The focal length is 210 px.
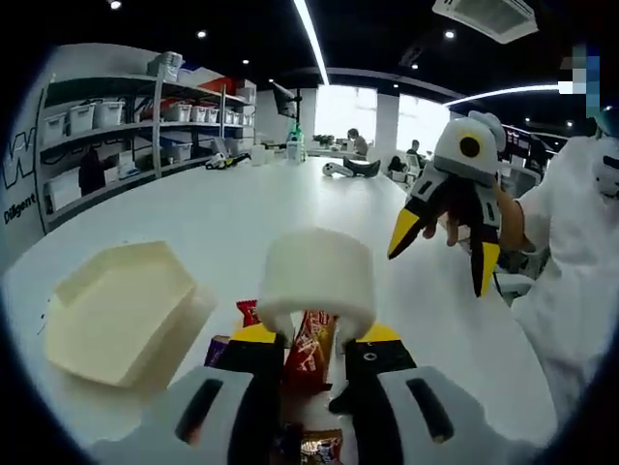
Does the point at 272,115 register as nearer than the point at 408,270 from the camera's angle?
No

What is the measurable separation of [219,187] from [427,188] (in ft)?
1.96

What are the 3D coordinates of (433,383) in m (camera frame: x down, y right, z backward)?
(0.050, 0.040, -0.045)

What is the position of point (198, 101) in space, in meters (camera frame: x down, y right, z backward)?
(-2.233, -1.965, -2.542)

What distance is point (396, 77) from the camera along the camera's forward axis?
11.441 feet

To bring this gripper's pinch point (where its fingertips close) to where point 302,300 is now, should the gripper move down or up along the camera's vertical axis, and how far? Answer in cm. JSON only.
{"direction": "up", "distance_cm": 2.8}

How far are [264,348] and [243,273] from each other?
0.15 meters

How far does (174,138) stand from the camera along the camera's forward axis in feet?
7.91

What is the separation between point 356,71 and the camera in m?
3.57

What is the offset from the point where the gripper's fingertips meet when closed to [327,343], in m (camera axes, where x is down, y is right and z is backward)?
(0.027, 0.012, -0.003)

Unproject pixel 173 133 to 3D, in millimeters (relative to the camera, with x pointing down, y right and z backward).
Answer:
(-1548, -2194, -2358)

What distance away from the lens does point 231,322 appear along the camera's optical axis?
0.15 m

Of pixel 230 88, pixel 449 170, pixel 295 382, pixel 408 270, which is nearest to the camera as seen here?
pixel 295 382

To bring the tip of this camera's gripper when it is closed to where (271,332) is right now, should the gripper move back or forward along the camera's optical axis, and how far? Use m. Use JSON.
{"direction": "back", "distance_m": 0.034}

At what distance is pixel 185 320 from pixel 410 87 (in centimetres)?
624.1

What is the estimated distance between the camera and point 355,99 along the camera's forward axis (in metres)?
4.56

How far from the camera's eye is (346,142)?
11.112ft

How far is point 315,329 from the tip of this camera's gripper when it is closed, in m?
0.02

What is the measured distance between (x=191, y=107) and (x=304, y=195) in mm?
2748

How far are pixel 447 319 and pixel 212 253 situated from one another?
29.0cm

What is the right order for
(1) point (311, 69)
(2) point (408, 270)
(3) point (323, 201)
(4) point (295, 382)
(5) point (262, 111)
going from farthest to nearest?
(5) point (262, 111)
(1) point (311, 69)
(3) point (323, 201)
(2) point (408, 270)
(4) point (295, 382)

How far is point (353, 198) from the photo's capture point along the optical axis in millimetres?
528

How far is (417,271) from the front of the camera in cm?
23.3

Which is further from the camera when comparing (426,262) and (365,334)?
(426,262)

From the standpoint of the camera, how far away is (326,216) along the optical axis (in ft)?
1.29

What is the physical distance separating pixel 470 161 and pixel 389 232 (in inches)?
7.89
